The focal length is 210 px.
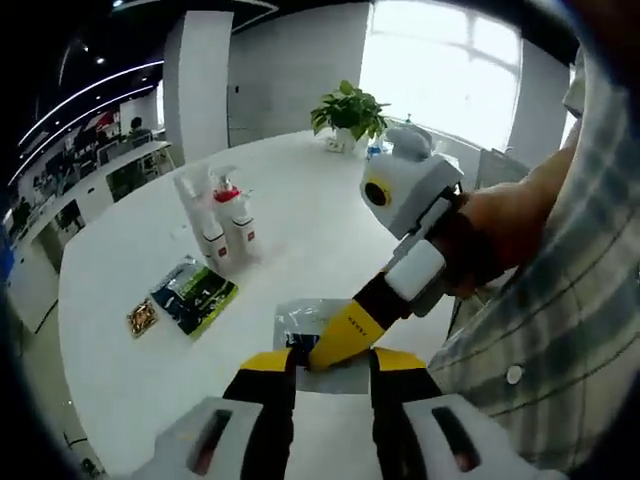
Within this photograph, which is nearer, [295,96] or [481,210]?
[481,210]

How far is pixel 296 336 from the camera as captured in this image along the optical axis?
12.0 cm

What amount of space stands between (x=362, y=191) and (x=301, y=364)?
139 mm

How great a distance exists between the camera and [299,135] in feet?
4.028

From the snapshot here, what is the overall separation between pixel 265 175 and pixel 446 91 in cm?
209.7

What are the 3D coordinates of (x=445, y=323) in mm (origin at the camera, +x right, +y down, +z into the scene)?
(188, 114, 292)

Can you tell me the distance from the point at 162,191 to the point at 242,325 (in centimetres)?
67.0

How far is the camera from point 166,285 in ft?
0.963

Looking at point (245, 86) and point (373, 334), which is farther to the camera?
point (245, 86)

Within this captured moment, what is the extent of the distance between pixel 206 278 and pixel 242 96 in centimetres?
336.9

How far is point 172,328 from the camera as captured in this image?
242 millimetres

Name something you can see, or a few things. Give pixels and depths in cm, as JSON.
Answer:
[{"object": "white skincare sachet", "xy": [300, 322], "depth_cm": 12.3}, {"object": "white round table", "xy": [300, 210], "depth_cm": 50.4}]

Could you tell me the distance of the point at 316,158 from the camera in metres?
0.843

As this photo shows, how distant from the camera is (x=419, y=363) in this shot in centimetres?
8.3

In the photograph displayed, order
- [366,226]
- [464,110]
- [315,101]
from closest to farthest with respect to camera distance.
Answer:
[366,226], [464,110], [315,101]

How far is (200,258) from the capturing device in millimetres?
354

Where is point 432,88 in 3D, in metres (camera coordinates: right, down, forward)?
(1.051, -1.681, 1.471)

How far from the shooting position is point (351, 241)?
0.427 meters
